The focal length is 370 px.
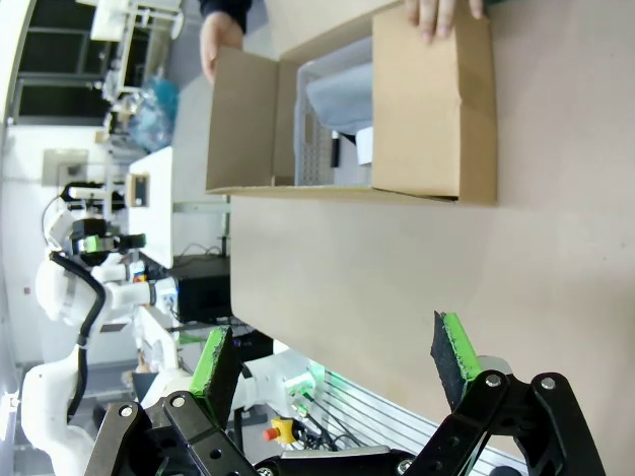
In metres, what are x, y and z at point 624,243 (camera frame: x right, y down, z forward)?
(0.322, 0.003, 0.295)

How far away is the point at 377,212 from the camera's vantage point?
581 millimetres

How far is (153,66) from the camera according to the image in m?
4.418

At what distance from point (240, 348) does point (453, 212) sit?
1.879 metres

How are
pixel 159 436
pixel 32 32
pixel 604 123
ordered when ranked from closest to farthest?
pixel 159 436 < pixel 604 123 < pixel 32 32

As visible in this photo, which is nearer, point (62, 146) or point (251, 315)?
point (251, 315)

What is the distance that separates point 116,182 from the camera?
471.5 cm

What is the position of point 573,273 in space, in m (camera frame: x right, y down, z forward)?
(0.285, 0.038, 0.344)

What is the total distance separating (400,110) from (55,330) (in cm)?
544.6

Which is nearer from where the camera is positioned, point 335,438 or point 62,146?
point 335,438

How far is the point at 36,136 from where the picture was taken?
388.0cm

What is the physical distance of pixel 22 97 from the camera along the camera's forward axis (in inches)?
143.89

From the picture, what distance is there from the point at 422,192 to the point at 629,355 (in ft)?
0.985

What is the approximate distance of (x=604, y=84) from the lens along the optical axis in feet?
0.975

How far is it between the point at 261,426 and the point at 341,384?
6.857 ft

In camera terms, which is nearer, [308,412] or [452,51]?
[452,51]

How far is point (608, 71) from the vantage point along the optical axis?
0.290m

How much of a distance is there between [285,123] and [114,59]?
5.002 meters

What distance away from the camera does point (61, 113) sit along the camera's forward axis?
4091 millimetres

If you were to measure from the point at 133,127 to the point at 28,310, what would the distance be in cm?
289.1

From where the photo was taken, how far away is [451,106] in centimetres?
34.7

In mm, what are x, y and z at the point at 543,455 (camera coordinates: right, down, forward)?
(61, 58, 75)

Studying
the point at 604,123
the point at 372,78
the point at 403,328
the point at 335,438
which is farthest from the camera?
the point at 335,438
